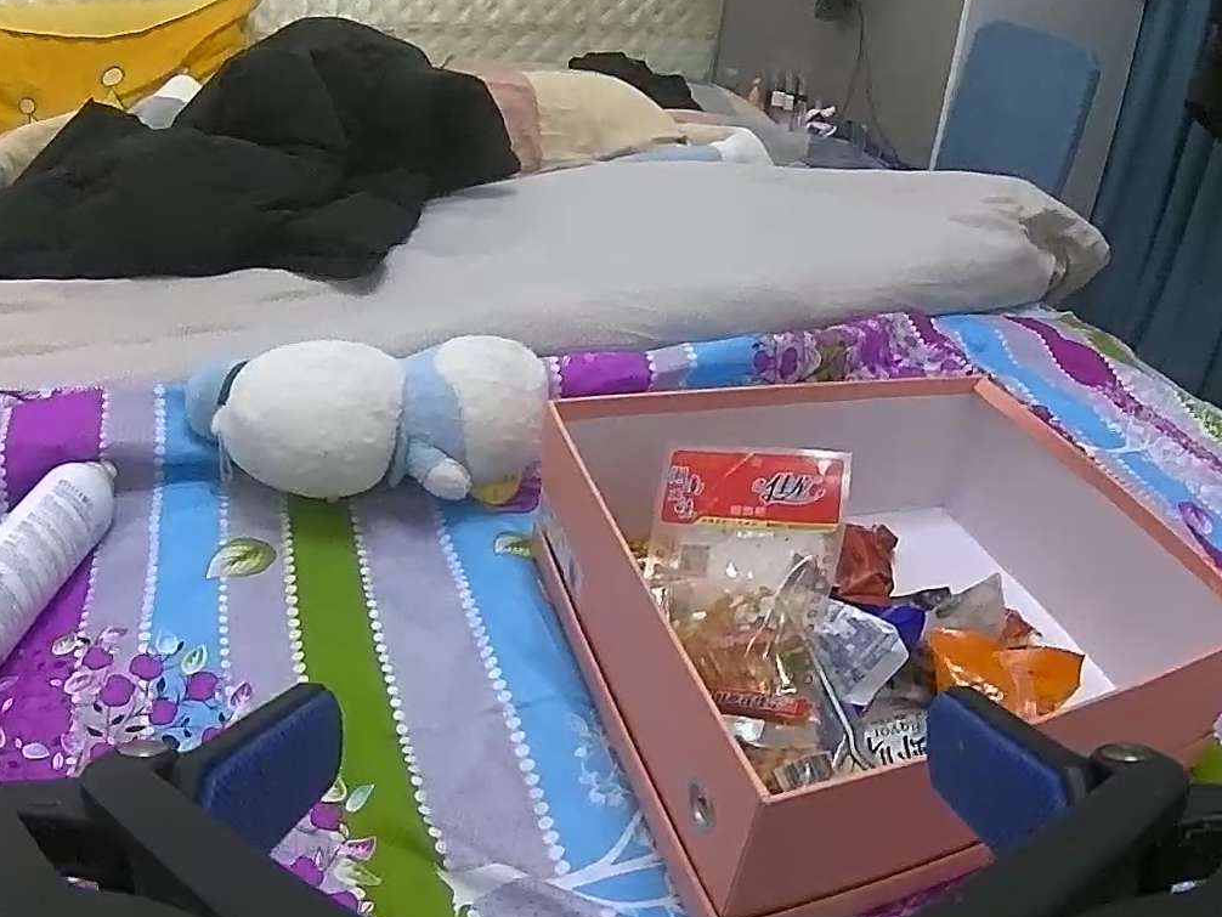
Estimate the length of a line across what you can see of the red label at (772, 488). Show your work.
Actual size ≈ 10.5 cm
Endpoints: (664, 487), (845, 490)
Size in the image = √((845 − 664)² + (490 − 487)²) = 181 px
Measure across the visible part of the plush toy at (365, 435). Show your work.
Actual size ≈ 9.8 cm
Endpoints: (364, 489), (367, 346)
Size in the image = √((367 − 364)² + (489 − 346)²) = 143 px
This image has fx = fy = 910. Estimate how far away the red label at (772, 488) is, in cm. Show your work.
Distance = focal length × actual size ÷ size in the image = 910 × 10.5 ÷ 181 = 52.8 cm
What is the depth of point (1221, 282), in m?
2.099
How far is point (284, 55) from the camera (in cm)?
91.5
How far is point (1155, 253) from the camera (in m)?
2.260
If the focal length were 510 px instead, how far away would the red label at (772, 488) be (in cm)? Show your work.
Distance = focal length × actual size ÷ size in the image = 510 × 10.5 ÷ 181 = 29.6 cm
